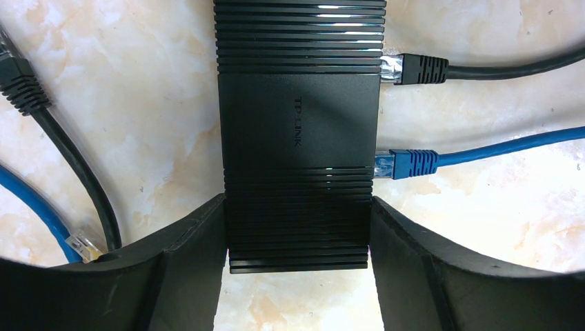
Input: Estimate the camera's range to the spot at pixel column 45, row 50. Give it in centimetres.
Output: 13.1 centimeters
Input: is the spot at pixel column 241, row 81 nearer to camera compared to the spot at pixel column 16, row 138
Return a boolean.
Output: true
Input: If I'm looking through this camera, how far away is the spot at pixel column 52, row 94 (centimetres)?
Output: 13.6 centimeters
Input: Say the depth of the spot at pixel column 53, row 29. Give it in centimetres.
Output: 12.9 centimeters
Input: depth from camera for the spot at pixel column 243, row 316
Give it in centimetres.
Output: 17.7 centimeters
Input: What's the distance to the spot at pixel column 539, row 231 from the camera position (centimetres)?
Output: 17.6 centimeters
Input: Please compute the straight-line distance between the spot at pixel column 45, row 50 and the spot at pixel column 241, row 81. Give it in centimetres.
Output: 9.3 centimeters
